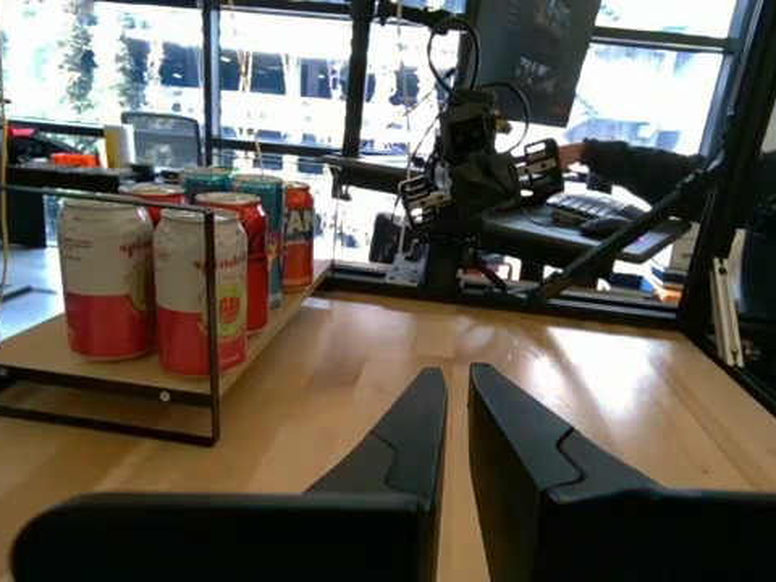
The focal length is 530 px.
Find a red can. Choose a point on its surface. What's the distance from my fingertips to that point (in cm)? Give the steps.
Where the fingertips would meet: at (444, 387), depth: about 11.0 cm
Red can: at (299, 204), depth: about 57.7 cm
Ahead = object depth - fingertip depth = 57.7 - 11.0 = 46.7 cm
Right of the fingertips: about -11.6 cm
Down from the fingertips: about -12.0 cm
Total distance = sqrt(ahead^2 + right^2 + down^2) = sqrt(46.7^2 + (-11.6)^2 + (-12.0)^2) = 49.6 cm
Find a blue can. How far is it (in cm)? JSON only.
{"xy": [259, 185], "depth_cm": 49.3}
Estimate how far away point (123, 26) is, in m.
3.05
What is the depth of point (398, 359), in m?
0.57
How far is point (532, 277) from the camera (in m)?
1.01
